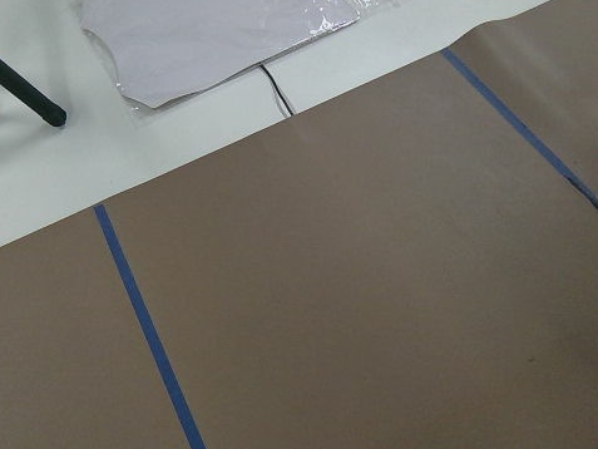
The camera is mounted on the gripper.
Operator: What is the distance between the camera and point column 164, row 282 in m?
Robot: 0.514
Operator: camera to point column 312, row 208 distance pls
(in m)
Robot: 0.546
Operator: So how far away from us is point column 127, row 325 in this picture in m?
Robot: 0.495
Operator: depth of point column 332, row 325
(in m)
Robot: 0.484
Operator: What distance separates point column 356, row 201 from the camera in m?
Robot: 0.547
